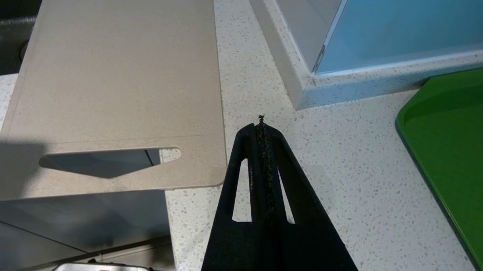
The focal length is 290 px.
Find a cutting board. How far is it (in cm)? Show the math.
Pixel: (121, 70)
Endpoints: (13, 91), (219, 77)
Span in pixels = √((219 − 13)² + (91 − 77)²) = 206 px
True span ≈ 26.0 cm
Distance = focal length × true span ÷ span in pixels = 290 × 26.0 ÷ 206 = 36.6 cm
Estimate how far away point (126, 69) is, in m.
0.38
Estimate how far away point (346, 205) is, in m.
0.31
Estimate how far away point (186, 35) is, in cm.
41.6
